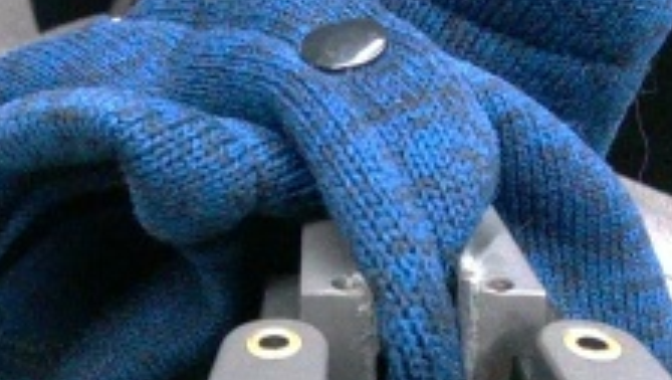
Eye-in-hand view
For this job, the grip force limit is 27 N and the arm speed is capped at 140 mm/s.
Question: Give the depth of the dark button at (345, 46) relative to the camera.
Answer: 96 mm

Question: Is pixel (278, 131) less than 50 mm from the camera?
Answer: No

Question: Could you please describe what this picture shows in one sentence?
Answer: A close-up view shows a blue knitted fabric item with a shiny dark round button, with a fold of it sitting between the grey metal jaws of a gripper.

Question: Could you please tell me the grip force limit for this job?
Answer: It is 27 N.

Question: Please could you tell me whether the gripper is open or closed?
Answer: It is partly open, with material between its jaws.

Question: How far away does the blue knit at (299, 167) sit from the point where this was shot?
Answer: 92 mm

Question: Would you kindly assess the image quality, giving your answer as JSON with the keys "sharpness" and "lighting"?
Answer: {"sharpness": "somewhat soft and low-resolution, though the texture is still visible", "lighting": "bright on the upper surfaces, with dark shadows at the lower left"}

